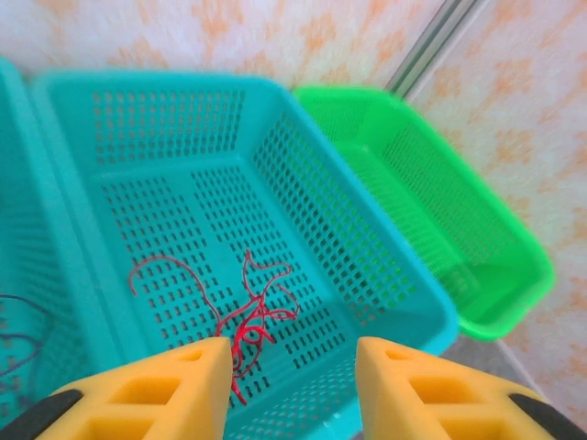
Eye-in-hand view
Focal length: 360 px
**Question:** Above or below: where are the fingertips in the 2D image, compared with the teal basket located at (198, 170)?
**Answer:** below

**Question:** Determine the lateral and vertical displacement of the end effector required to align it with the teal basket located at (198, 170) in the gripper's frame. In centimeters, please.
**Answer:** 11.7 cm left and 6.3 cm down

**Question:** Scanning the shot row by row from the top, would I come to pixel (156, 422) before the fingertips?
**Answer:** no

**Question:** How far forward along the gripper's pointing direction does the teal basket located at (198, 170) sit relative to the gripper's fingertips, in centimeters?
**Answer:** 35.1 cm

